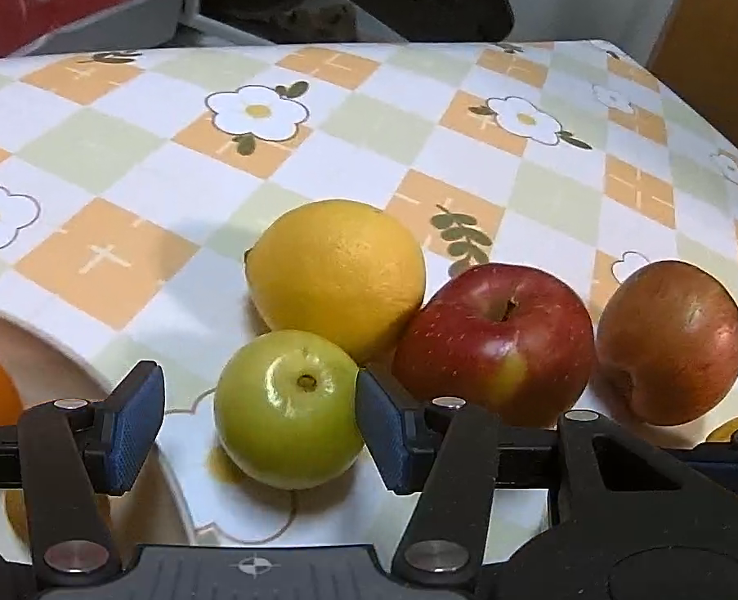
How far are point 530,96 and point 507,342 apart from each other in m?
0.294

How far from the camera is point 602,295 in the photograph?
0.951 feet

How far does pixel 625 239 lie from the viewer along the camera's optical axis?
1.069ft

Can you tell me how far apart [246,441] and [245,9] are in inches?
50.70

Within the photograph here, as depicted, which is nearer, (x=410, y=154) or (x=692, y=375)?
(x=692, y=375)

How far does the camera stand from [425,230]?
0.944 ft

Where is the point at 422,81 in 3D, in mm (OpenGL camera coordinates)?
(39, 143, -389)

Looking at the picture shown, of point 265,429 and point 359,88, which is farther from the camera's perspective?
point 359,88

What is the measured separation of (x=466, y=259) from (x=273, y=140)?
11.6 centimetres

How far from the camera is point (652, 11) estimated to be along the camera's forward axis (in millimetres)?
1187

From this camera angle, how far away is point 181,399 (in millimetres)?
198

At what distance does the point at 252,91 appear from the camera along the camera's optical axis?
0.332 m

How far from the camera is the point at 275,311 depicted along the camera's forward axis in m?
0.196

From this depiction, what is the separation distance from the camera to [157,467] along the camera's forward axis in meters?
0.157

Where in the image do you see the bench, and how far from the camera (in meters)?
[122, 171], 0.262 meters

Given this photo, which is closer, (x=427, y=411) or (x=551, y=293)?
(x=427, y=411)

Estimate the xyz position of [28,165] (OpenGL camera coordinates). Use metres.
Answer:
(-0.157, 0.061, -0.248)

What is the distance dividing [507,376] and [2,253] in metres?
0.194
